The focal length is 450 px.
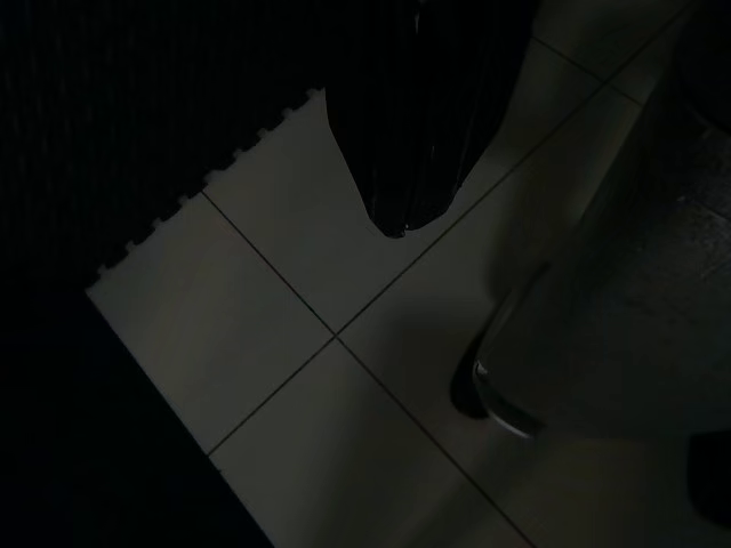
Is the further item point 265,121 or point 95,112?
point 265,121

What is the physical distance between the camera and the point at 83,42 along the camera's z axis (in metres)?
0.478

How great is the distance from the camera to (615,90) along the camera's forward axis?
0.674 metres

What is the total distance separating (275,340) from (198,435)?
159 mm

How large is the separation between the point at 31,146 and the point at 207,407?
37.4 centimetres

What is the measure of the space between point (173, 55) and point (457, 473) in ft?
1.988

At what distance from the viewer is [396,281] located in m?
0.637

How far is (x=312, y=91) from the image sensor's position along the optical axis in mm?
748

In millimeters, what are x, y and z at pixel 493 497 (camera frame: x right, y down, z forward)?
(149, 259, 545)

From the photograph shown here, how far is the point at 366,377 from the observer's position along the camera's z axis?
0.604 metres

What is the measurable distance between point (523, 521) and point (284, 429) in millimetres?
307

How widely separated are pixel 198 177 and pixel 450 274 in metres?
0.418

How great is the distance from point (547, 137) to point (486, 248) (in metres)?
0.190

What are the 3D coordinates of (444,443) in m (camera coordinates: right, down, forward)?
(0.094, 0.202, 0.568)

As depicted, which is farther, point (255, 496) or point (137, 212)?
point (137, 212)

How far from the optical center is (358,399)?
0.596m

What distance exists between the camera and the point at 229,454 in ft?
1.949

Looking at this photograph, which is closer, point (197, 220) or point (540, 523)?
point (540, 523)

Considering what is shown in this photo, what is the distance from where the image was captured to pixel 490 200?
0.647m

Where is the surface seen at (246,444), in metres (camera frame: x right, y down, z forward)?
(-0.158, 0.214, 0.596)

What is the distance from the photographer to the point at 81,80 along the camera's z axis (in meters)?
0.501
